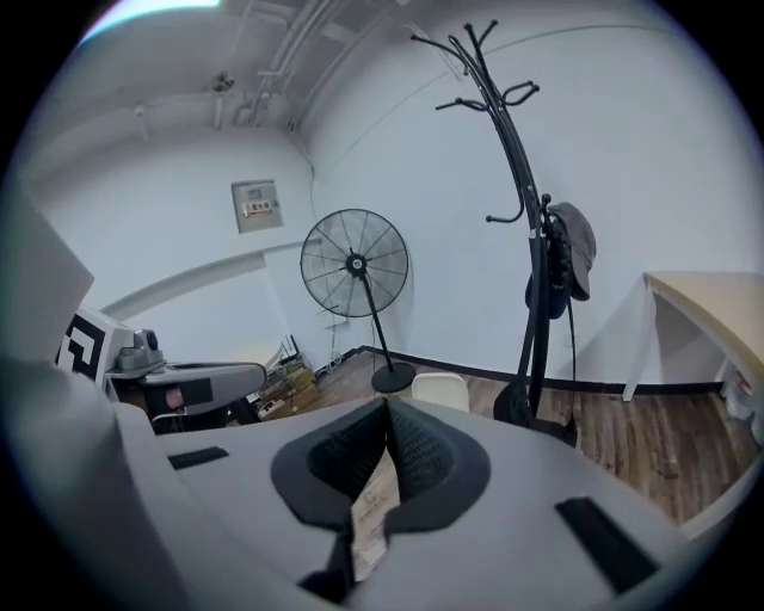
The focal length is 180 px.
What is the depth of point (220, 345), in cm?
151.1
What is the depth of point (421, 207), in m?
1.250
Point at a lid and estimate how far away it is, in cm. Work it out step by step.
Pixel: (441, 389)
Edge pixels: (413, 381), (468, 394)
Size in pixels = sqrt((468 - 413)^2 + (394 - 381)^2) = 57 px
Actual size: about 19.0 cm
Depth = focal length * actual size / size in pixels = 180 * 19.0 / 57 = 60.0 cm
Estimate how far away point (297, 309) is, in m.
2.049
